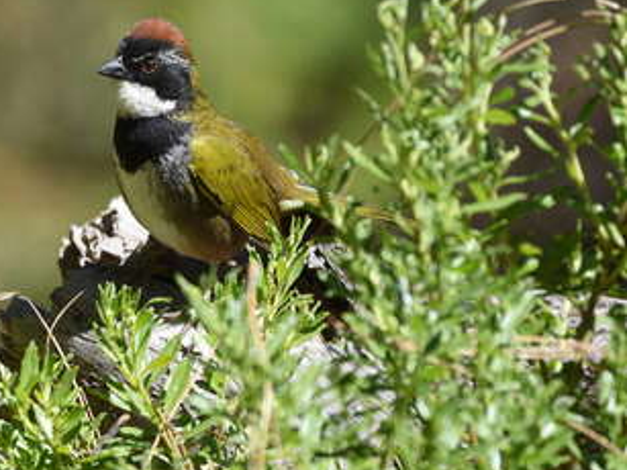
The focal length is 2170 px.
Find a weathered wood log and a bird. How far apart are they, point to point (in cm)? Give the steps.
Weathered wood log: at (160, 278), depth: about 112.2 cm
Bird: at (195, 156), depth: about 121.4 cm
Offset in the image plane: about 6.7 cm
Depth offset = 121.4 - 112.2 = 9.2 cm
Total distance = sqrt(offset in the image plane^2 + depth offset^2) = sqrt(6.7^2 + 9.2^2) = 11.4 cm
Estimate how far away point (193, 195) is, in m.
1.190
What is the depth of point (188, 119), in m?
1.238
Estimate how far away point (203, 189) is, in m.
1.198
